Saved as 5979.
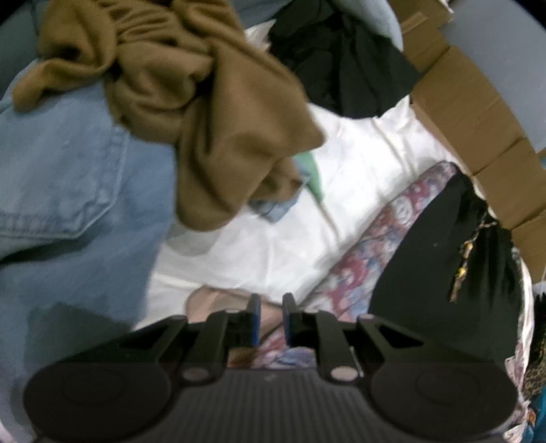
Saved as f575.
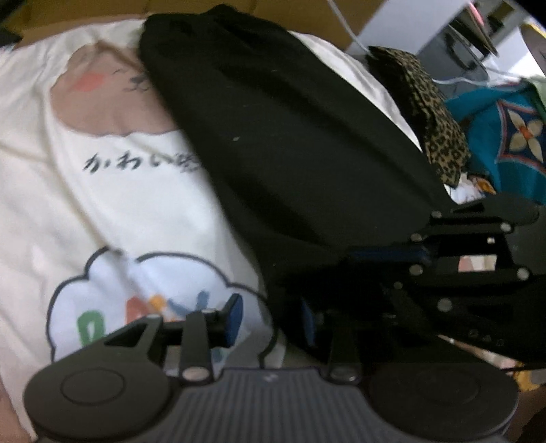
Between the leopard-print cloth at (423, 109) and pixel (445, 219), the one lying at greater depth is the leopard-print cloth at (423, 109).
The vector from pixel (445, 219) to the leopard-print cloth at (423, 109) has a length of 13.9 in.
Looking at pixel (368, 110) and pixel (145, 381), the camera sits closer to pixel (145, 381).
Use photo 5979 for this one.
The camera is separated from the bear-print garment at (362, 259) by 10.1 in.
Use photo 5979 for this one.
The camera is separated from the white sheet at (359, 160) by 11.6 in.
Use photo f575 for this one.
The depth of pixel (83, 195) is 6.1 in.
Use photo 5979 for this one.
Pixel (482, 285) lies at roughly 12.3 in from the camera.
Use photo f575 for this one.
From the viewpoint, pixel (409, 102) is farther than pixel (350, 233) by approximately 6.7 in.
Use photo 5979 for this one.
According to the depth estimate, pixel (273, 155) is 5.8 in from the camera.
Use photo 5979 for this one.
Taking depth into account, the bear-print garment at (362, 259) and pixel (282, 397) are 9.0 in apart.
